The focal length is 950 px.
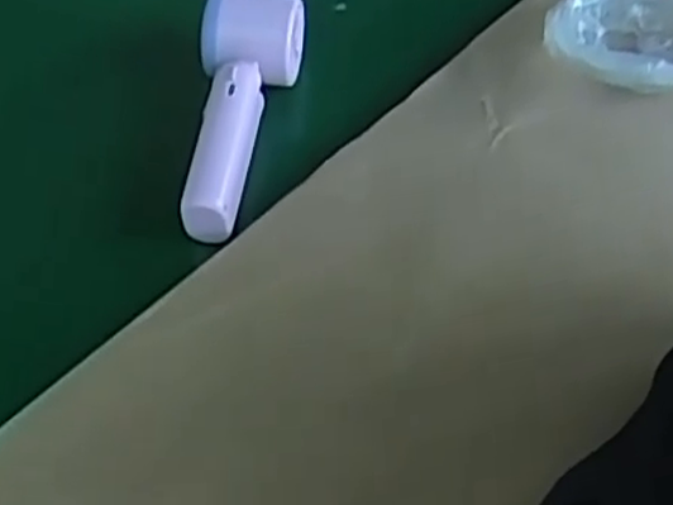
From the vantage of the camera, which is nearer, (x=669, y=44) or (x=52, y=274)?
(x=669, y=44)

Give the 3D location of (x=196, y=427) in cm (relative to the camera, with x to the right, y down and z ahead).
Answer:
(-6.9, 8.6, 47.1)

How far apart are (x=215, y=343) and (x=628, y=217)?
24.9 centimetres

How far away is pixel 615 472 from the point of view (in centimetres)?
40.4

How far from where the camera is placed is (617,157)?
559mm

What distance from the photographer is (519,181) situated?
556 mm

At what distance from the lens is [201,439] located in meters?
0.468

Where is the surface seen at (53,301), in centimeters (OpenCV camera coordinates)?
(-20.8, 3.6, 70.8)

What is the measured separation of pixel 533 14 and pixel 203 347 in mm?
300

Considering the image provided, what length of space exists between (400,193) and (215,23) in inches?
6.08

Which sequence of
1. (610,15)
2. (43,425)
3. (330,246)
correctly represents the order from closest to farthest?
1. (43,425)
2. (330,246)
3. (610,15)

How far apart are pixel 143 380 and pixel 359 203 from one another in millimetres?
157

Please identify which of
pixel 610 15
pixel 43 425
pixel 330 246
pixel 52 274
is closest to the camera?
pixel 43 425

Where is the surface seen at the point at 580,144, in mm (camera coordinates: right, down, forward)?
(145, -64, 560)

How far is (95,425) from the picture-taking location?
46.2cm

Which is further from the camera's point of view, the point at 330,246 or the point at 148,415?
the point at 330,246

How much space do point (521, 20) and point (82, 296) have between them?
369 millimetres

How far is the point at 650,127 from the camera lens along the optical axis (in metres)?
0.563

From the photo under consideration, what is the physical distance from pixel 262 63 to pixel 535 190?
7.12 inches

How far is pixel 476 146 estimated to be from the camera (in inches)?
22.00

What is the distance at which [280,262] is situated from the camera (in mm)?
528

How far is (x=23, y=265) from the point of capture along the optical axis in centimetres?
68.4

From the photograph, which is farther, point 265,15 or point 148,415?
point 265,15
